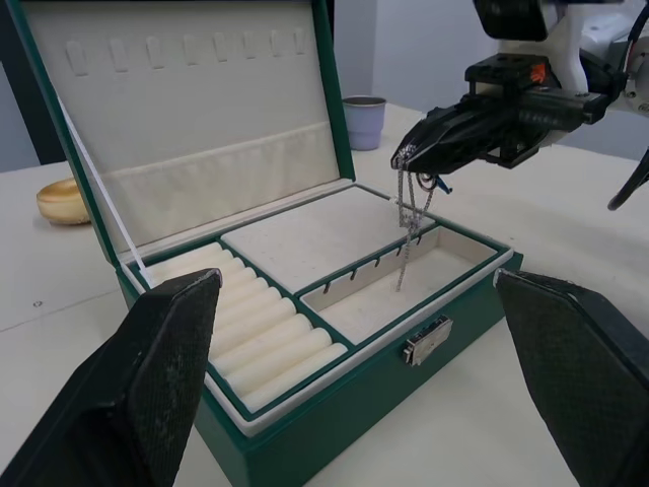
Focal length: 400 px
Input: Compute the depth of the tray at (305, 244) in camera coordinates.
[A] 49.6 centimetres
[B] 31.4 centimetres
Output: B
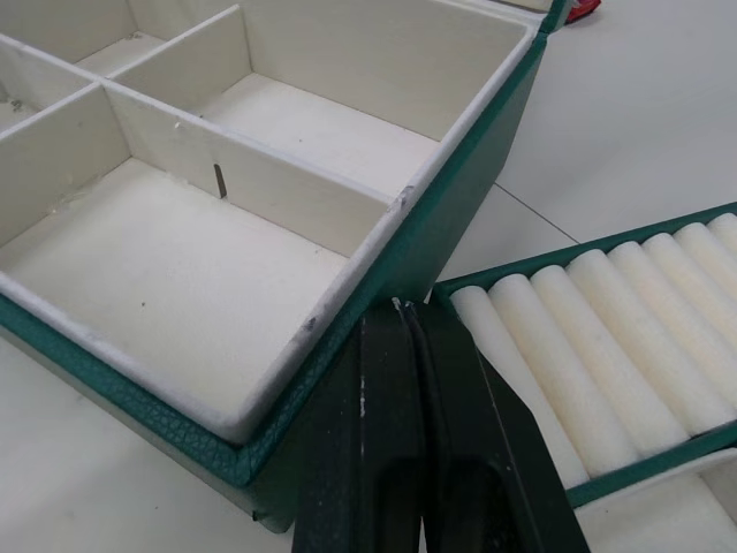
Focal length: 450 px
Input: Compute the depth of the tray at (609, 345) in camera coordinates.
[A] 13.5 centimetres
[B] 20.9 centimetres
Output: A
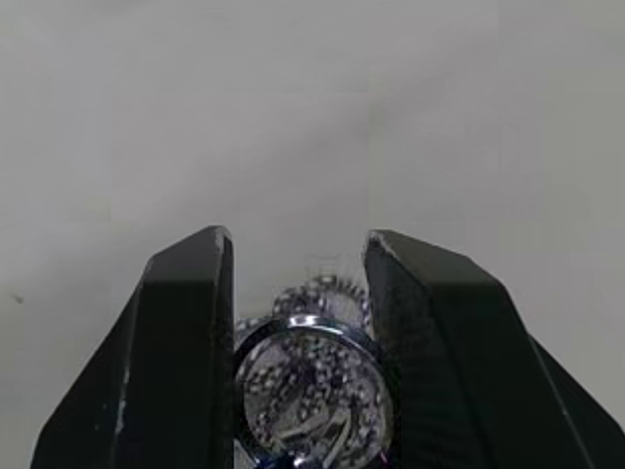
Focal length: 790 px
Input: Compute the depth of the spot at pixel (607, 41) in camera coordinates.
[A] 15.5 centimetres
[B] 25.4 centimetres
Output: A
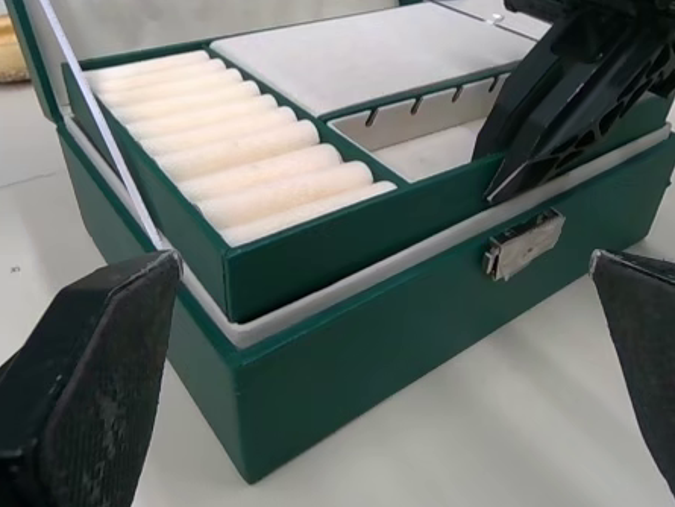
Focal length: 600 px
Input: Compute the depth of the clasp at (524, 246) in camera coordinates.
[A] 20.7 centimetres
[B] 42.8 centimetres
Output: A
